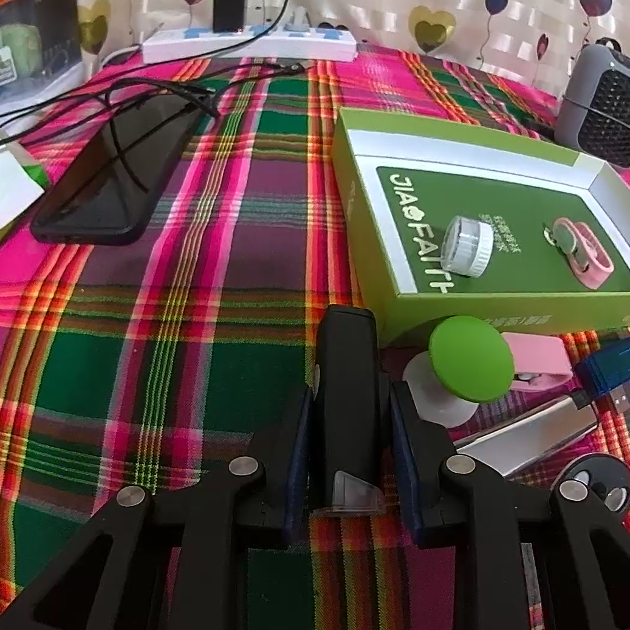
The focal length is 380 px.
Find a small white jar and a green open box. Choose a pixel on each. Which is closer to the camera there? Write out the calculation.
Small white jar: at (466, 247), depth ≈ 16.3 cm
Green open box: at (530, 307), depth ≈ 13.9 cm
Compare the depths: 13.9 < 16.3
Answer: green open box
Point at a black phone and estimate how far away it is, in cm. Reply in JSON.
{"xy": [116, 182], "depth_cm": 17.8}
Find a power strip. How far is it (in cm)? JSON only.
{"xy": [256, 48], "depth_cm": 34.6}
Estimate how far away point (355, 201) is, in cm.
17.0
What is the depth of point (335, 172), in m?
0.211
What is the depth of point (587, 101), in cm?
27.0
